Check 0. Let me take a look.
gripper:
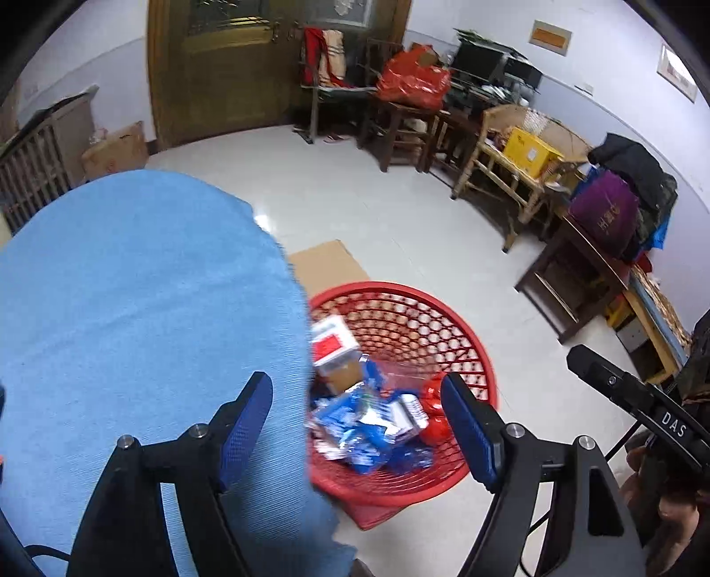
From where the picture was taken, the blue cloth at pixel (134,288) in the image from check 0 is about 21.0 centimetres away.
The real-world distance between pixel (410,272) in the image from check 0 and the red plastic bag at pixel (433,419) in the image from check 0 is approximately 94.4 centimetres.
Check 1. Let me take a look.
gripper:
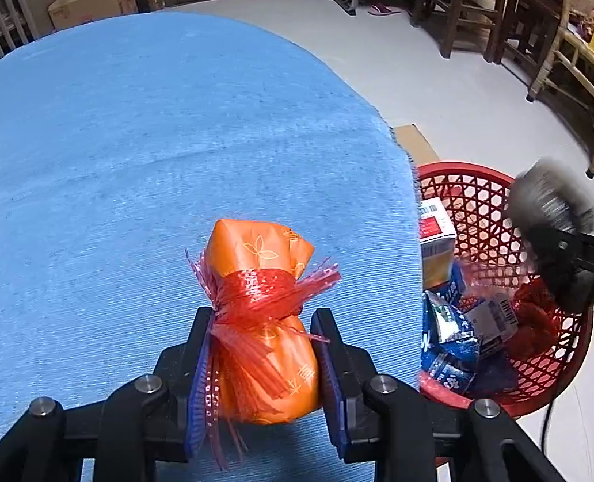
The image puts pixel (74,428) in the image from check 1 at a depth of 6.0 centimetres.
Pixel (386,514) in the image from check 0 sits 28.2 centimetres from the camera.
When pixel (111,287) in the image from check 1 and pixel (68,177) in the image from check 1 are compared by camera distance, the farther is pixel (68,177) in the image from check 1.
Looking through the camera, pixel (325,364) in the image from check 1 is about 9.0 centimetres away.
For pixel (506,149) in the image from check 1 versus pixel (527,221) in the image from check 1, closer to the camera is pixel (527,221) in the image from check 1.
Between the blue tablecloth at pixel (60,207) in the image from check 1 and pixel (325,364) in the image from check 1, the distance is 26.4 centimetres.
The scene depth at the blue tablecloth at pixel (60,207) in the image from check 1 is 24.8 centimetres.
